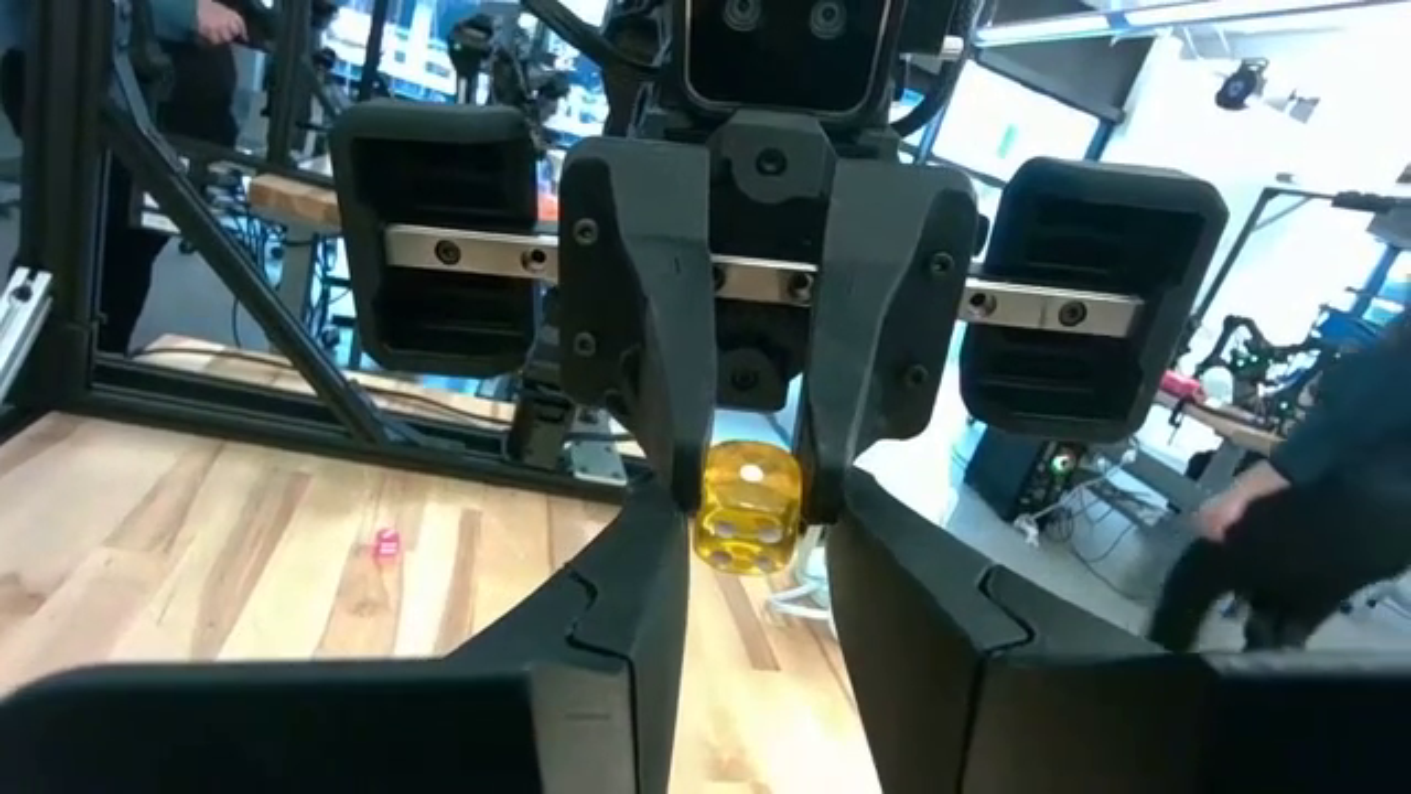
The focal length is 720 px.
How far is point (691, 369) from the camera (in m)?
0.10
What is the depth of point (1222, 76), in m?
3.94
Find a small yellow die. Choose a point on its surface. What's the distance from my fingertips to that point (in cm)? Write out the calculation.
Where the fingertips would meet: pixel (771, 516), depth ≈ 10.9 cm
Small yellow die: pixel (746, 508), depth ≈ 9.1 cm
Forward = object depth - fingertip depth = 9.1 - 10.9 = -1.8 cm
Right of the fingertips ≈ -0.5 cm
Down from the fingertips ≈ -0.4 cm
Distance = √(forward² + right² + down²) = √((-1.8)² + (-0.5)² + (-0.4)²) = 1.9 cm
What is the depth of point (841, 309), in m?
0.11
